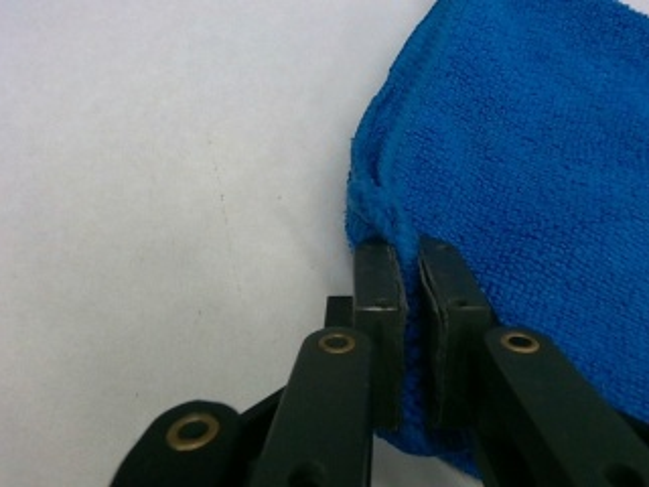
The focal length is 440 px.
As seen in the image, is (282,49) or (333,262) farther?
(282,49)

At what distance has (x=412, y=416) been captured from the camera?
80 mm

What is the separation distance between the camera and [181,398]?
104 mm

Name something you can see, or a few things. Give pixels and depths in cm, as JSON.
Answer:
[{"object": "cloth", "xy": [603, 203], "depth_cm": 9.6}]

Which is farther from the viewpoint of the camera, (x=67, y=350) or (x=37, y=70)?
(x=37, y=70)

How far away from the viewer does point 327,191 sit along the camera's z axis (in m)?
0.128

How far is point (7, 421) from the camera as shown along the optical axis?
101mm

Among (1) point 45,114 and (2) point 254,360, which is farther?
(1) point 45,114

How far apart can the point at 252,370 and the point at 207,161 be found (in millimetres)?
62

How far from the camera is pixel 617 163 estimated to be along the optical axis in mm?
104

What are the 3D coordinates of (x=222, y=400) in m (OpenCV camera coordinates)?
(-0.023, 0.036, 0.104)

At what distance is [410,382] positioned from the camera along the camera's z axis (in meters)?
0.081

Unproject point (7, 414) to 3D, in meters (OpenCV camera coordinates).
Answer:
(-0.069, 0.037, 0.102)

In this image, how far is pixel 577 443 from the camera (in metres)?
0.046

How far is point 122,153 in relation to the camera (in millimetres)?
131

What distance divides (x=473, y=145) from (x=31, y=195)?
11.7 centimetres

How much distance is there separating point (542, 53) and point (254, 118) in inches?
3.48
